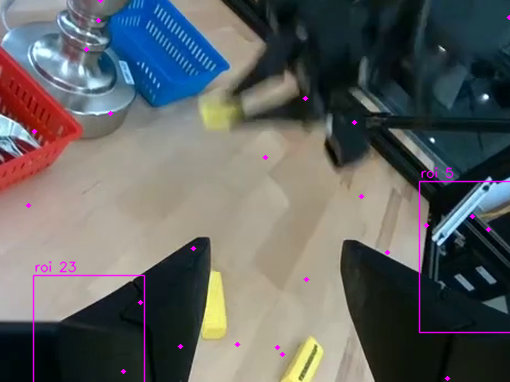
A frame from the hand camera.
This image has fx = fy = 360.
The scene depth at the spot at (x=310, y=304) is 0.399 meters.
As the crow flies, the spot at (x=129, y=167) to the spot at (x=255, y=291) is 0.180 meters.
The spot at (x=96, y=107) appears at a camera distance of 0.332 meters.
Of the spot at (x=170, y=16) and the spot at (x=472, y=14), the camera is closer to the spot at (x=472, y=14).
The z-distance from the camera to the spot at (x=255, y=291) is 0.366 meters.
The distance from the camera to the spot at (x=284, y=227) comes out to 0.444 meters.
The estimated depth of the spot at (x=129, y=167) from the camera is 0.359 meters.
